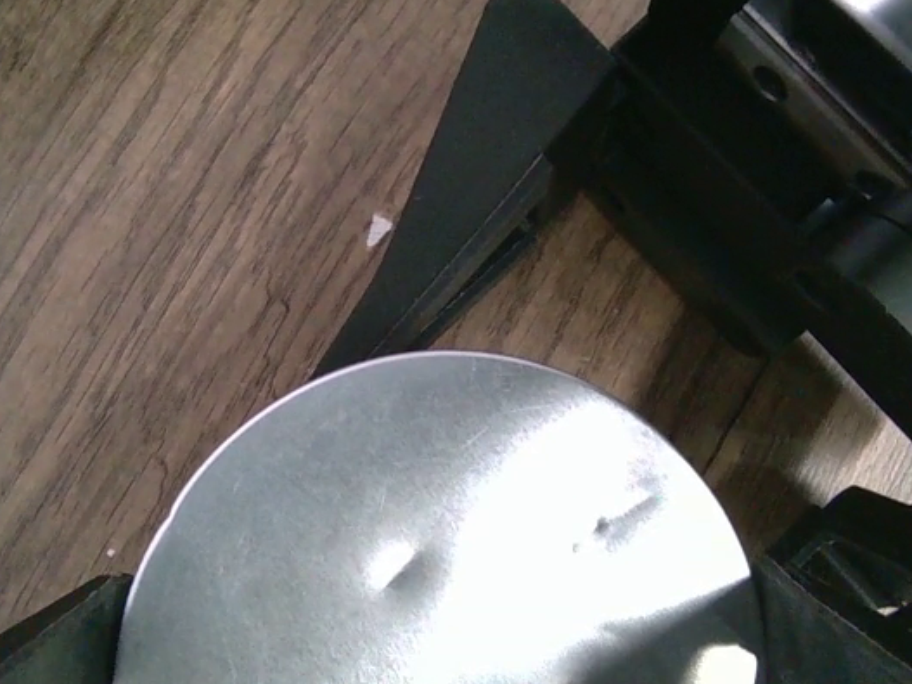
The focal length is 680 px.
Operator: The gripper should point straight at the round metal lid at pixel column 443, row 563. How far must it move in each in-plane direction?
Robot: 0.0 cm left, then 1.3 cm up
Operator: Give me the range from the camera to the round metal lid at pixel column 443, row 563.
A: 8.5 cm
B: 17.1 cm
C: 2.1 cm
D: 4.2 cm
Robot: A
